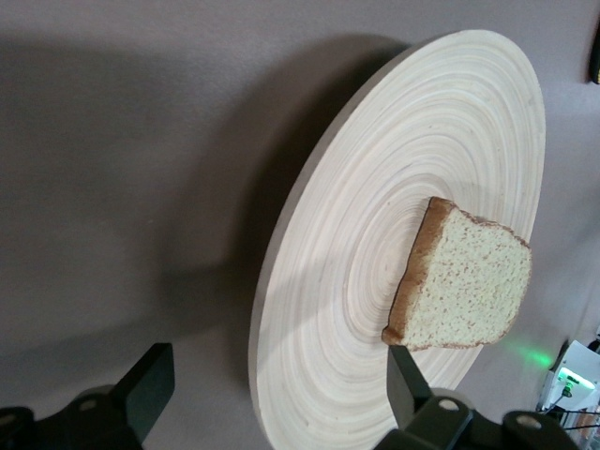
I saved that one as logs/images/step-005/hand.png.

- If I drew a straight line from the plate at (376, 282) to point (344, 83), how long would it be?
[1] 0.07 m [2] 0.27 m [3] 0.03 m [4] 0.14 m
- [4] 0.14 m
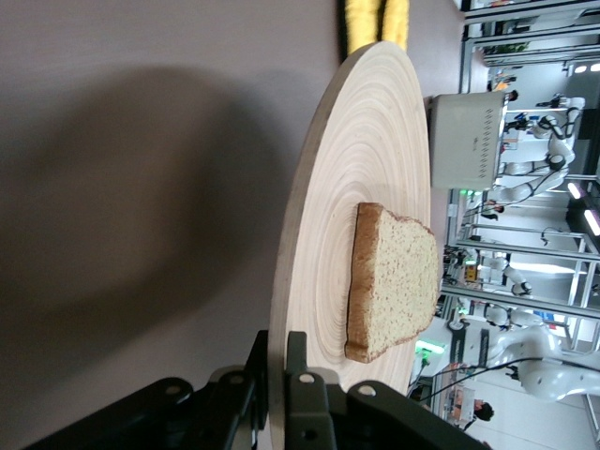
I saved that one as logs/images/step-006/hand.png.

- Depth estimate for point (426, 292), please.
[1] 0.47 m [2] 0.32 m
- [2] 0.32 m
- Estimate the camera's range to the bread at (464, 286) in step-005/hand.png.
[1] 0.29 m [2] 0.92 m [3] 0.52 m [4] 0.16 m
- [1] 0.29 m
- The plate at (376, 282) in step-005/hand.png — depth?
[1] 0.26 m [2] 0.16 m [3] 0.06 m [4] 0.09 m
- [1] 0.26 m
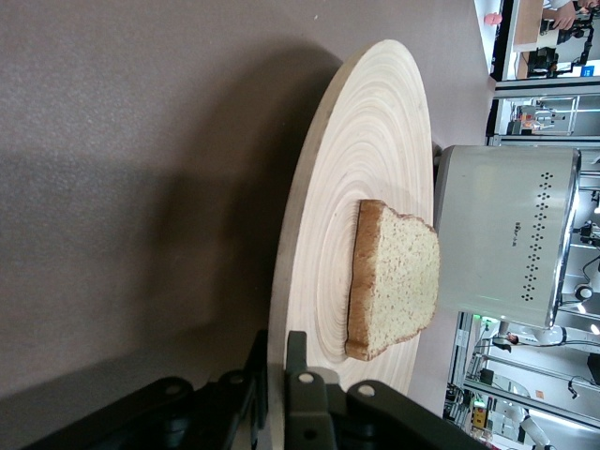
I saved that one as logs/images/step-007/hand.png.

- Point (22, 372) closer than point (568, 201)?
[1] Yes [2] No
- [1] Yes
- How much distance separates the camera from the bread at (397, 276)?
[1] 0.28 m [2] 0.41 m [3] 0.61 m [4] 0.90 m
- [1] 0.28 m
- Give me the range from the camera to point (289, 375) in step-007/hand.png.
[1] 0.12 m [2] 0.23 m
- [1] 0.12 m
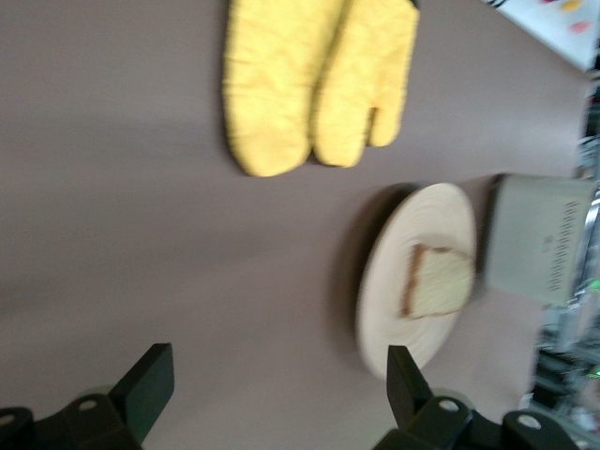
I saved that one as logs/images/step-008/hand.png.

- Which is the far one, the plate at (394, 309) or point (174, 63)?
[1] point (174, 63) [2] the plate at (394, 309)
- [2] the plate at (394, 309)
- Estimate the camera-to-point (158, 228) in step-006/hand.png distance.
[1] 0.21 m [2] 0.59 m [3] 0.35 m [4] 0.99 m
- [1] 0.21 m
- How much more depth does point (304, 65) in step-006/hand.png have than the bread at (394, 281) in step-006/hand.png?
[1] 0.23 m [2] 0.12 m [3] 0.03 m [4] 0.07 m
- [4] 0.07 m
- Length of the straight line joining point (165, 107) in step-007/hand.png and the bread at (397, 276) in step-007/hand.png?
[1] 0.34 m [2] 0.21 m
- [2] 0.21 m
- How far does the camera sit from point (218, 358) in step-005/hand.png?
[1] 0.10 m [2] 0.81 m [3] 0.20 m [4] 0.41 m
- [3] 0.20 m
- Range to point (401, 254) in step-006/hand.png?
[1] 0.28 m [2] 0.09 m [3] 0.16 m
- [1] 0.28 m
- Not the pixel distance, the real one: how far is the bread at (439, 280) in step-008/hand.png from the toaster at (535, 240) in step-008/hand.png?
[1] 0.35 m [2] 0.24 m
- [2] 0.24 m
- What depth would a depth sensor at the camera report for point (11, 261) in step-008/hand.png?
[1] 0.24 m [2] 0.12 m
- [1] 0.24 m
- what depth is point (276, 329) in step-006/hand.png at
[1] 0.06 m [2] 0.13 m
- [2] 0.13 m
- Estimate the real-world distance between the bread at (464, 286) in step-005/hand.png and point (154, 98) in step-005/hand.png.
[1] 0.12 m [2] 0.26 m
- [2] 0.26 m
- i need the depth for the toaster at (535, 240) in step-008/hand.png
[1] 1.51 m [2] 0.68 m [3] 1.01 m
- [2] 0.68 m
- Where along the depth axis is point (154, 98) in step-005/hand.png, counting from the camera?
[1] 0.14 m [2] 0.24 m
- [1] 0.14 m
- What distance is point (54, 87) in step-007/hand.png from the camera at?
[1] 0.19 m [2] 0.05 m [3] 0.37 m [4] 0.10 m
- [4] 0.10 m
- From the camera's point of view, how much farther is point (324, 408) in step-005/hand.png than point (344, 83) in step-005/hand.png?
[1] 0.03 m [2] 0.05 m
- [1] 0.03 m
